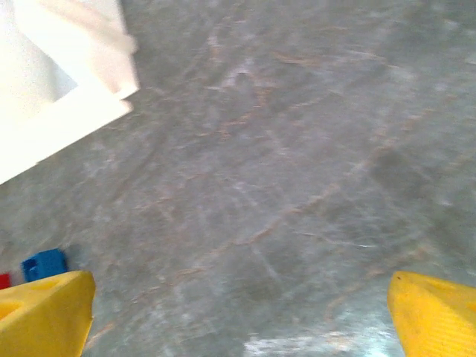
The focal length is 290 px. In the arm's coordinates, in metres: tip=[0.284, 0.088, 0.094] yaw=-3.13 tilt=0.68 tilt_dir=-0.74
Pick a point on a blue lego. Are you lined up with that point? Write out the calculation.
Blue lego: at (48, 263)
Where the gripper would land if lowered vertically: (313, 238)
Error right in the image ~ -0.234 m
Error up in the image ~ -0.043 m
Image right, in the arm's axes = (cos(yaw), sin(yaw)) = (cos(-3.13), sin(-3.13)) = (-1.000, -0.012)
Image up, in the arm's axes = (-sin(yaw), cos(yaw)) = (0.012, -1.000)
Move = error right * image right + error up * image up = -0.234 * (-1.000, -0.012) + (-0.043) * (0.012, -1.000) = (0.233, 0.046) m
New position = tip + move = (0.284, 0.088) + (0.233, 0.046) = (0.517, 0.134) m
Distance to move = sqrt(0.233**2 + 0.046**2) = 0.237 m
Lined up (within 0.02 m)? 0.237 >= 0.02, so no
